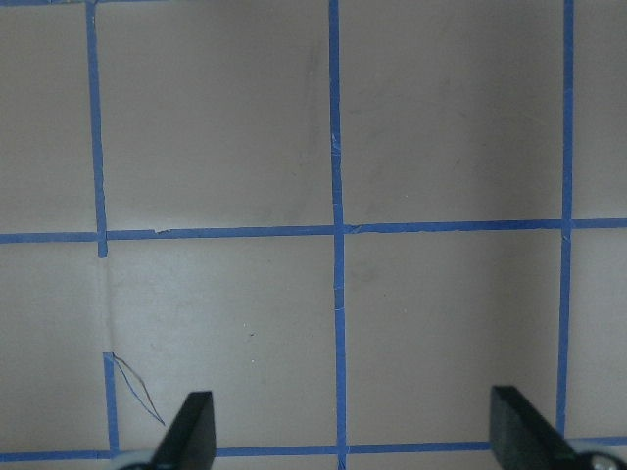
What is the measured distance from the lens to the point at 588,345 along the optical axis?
48.7cm

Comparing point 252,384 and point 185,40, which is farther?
point 252,384

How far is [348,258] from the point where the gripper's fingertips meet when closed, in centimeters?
32.0

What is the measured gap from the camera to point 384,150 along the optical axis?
0.468 m

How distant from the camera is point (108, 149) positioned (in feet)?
1.530

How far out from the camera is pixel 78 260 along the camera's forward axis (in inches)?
18.73

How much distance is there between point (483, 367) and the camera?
0.488m

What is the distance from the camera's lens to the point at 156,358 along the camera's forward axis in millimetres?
485

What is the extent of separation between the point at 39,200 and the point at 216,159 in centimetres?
18.8

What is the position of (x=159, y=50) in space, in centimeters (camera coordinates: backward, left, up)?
(-45.8, 15.7, 18.6)

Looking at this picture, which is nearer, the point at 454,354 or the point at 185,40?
the point at 185,40

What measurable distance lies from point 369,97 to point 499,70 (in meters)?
0.134

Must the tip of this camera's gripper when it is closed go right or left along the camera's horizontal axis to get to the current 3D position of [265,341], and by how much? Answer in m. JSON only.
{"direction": "left", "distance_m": 0.064}

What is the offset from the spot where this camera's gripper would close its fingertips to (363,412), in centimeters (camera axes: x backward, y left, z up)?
(-33.1, -4.0, -13.4)

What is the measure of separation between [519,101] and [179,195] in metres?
0.361

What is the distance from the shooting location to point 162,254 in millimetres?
476

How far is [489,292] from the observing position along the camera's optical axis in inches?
18.94

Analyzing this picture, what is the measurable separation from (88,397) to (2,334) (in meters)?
0.113

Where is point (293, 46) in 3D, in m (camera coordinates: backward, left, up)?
(-0.458, 0.022, 0.190)

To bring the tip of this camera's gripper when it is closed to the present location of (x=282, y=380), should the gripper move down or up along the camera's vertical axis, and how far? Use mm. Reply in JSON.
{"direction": "down", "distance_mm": 98}

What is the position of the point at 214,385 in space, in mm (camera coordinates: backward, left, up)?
(-488, 109, -161)

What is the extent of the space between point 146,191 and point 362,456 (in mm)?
366

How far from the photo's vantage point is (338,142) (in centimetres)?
46.7

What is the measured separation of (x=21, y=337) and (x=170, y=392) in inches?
6.66
